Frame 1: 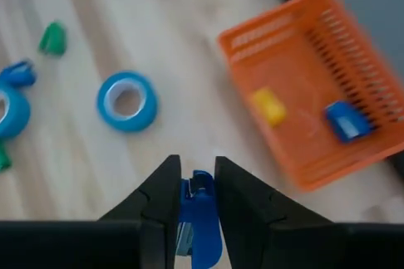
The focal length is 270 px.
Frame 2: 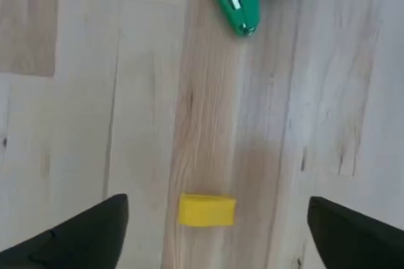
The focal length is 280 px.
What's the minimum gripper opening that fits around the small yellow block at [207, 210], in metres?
Roughly 0.021 m
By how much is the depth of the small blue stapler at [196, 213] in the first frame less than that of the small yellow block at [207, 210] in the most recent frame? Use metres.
0.092 m
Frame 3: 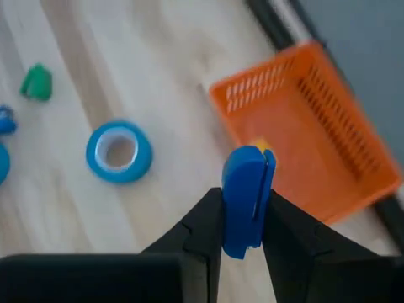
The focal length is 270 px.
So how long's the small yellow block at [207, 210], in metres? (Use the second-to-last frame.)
Roughly 0.036 m
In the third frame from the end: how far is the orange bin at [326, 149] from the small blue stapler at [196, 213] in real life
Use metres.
Roughly 0.216 m
